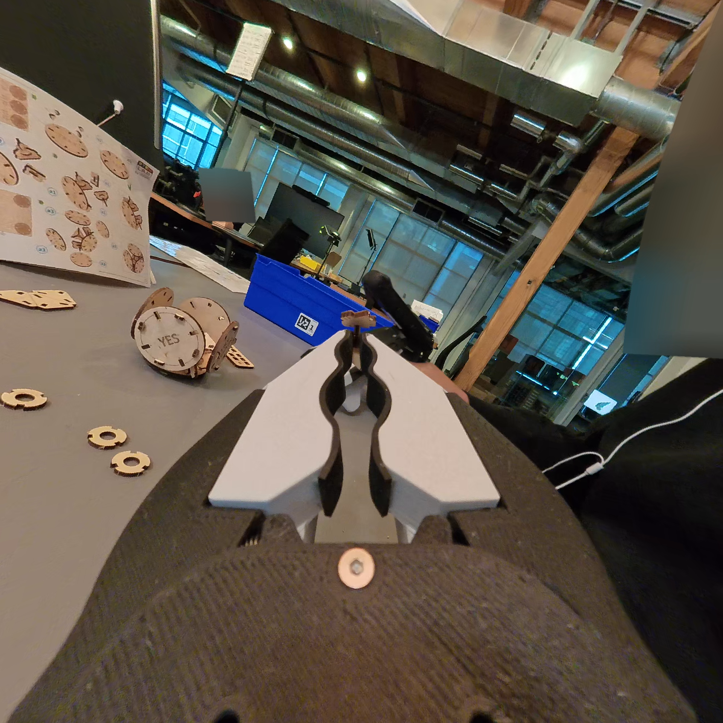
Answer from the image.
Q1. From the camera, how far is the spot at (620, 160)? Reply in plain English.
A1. 2.39 m from the camera.

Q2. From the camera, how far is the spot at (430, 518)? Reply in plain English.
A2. 0.06 m from the camera.

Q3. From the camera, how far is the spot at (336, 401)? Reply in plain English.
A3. 0.10 m from the camera.

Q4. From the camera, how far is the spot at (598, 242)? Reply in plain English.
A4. 3.43 m from the camera.

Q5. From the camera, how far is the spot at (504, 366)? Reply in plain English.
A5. 4.79 m from the camera.

